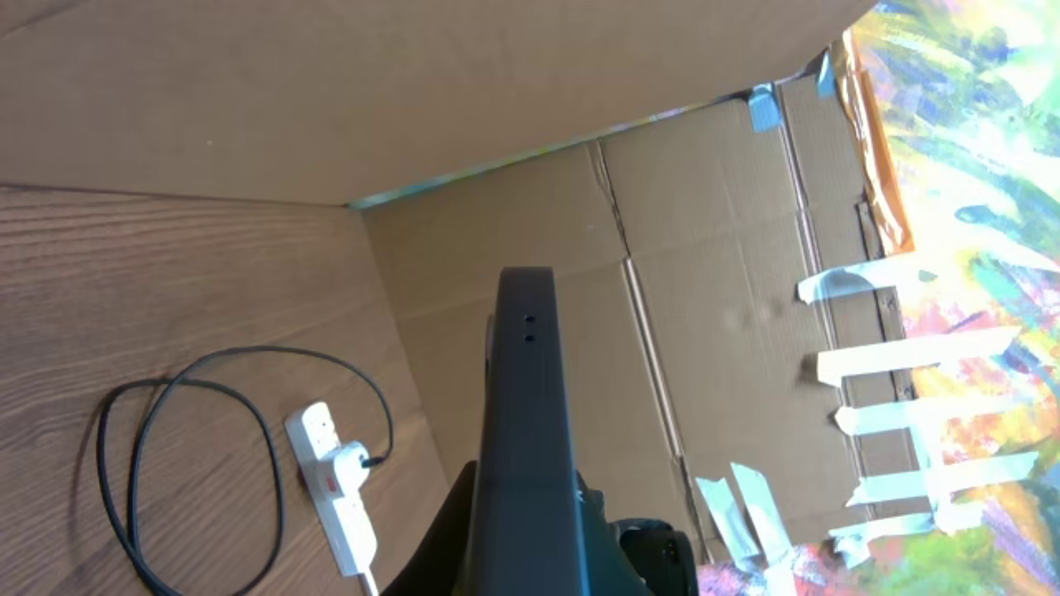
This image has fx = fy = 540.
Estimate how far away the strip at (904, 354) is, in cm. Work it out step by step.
Physical size ≈ 32.8 cm
Opposite edges: (817, 372), (1018, 331)
Size in the image = sqrt((1018 - 817)^2 + (372 - 331)^2) = 205 px
Distance from the camera = focal length * physical size / size in the image = 540 * 32.8 / 205 = 86.4 cm
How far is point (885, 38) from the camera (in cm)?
84.2
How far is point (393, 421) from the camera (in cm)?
88.4
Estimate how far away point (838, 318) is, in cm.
91.6
